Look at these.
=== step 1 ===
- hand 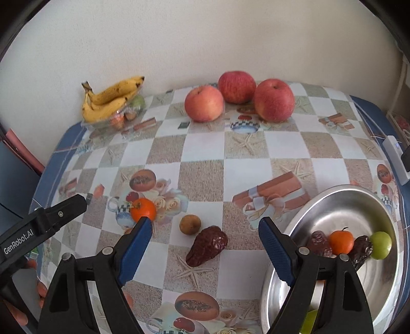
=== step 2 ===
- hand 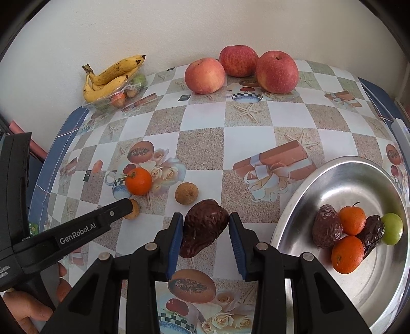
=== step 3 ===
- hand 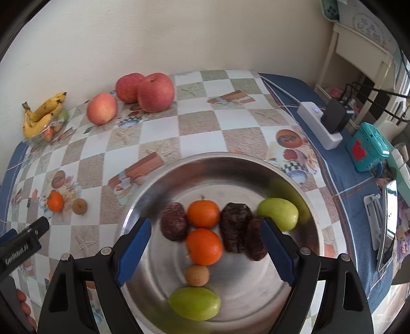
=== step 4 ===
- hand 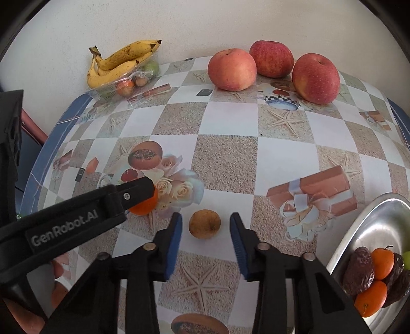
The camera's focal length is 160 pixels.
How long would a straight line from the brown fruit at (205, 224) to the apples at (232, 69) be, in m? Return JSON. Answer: {"value_m": 0.19}
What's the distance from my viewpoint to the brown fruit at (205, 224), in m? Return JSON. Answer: {"value_m": 0.12}
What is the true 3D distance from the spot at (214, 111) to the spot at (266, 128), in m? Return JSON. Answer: {"value_m": 0.07}
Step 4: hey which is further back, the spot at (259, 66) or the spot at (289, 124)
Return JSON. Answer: {"value": "spot at (259, 66)"}
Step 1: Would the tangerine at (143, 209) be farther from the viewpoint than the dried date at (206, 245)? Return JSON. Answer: {"value": true}
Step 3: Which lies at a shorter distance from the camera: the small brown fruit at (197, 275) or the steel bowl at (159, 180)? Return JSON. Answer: {"value": "small brown fruit"}
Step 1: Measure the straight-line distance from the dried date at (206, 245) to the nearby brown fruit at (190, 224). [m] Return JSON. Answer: {"value_m": 0.04}
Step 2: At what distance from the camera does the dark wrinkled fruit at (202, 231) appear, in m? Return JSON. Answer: {"value_m": 0.11}
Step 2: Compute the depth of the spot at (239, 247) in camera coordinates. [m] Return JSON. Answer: {"value_m": 0.08}
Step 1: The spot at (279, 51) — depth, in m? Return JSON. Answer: {"value_m": 0.25}
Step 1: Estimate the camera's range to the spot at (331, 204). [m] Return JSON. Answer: {"value_m": 0.15}
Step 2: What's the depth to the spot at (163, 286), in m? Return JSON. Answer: {"value_m": 0.14}
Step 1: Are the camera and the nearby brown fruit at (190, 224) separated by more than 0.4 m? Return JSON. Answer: {"value": false}
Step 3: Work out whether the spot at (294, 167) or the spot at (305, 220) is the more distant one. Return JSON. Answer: {"value": "spot at (294, 167)"}
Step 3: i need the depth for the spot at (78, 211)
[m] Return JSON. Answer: {"value_m": 0.17}
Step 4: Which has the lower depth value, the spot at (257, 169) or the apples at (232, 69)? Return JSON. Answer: {"value": "spot at (257, 169)"}
